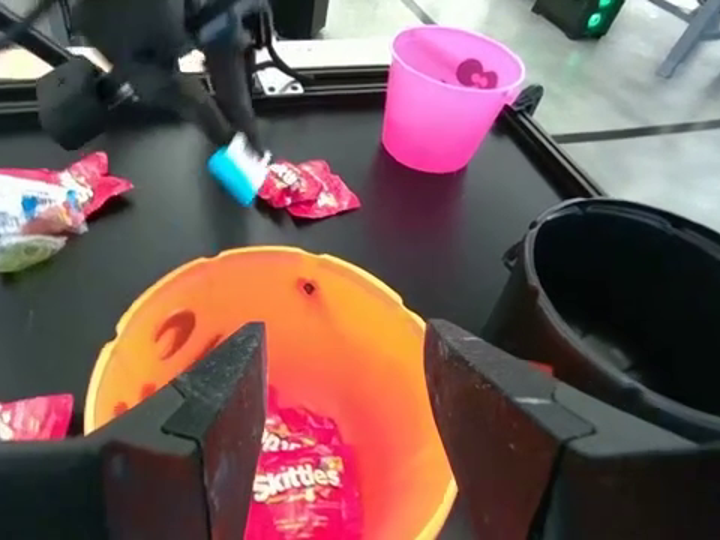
Along the gripper's pointing direction, how far is the fingertip plane from the black bucket near (638, 306)? Measure in millimetres.
Answer: 262 mm
Is the pointing axis of your fingers within 42 mm of the orange bucket near (345, 332)? True or false?
Answer: false
In the approach direction, what's the distance between the fingertips and the orange bucket near (345, 332)? Measure in millimetres.
Answer: 181 mm
side-to-side offset of the black bucket near (638, 306) from fingertips
Measure in millimetres.
Answer: right: 264 mm
